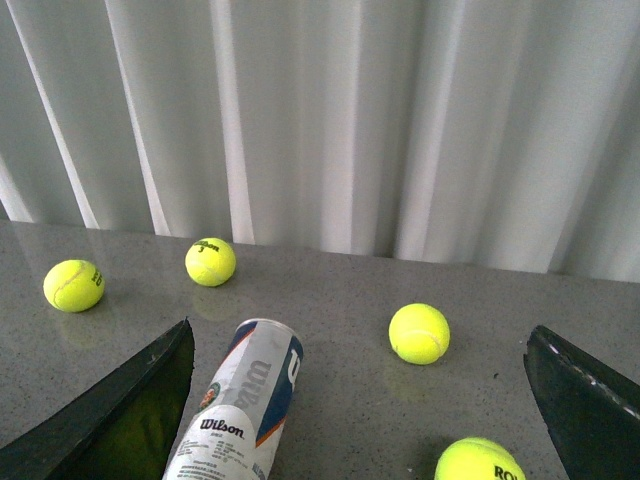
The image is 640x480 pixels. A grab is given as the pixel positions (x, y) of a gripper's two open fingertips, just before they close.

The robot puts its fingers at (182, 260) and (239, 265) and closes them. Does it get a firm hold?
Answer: Yes

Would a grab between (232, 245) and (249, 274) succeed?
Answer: No

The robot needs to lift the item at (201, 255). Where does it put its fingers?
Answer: [[178, 267], [243, 259]]

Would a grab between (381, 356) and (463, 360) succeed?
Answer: No

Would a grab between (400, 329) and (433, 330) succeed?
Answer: No

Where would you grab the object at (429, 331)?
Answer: [[379, 331], [457, 337]]

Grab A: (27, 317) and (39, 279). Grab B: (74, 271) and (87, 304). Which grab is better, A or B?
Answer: B

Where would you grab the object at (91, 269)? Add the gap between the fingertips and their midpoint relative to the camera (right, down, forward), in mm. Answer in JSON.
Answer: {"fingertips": [[36, 292], [111, 276]], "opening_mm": 87, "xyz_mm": [-323, 52, 520]}

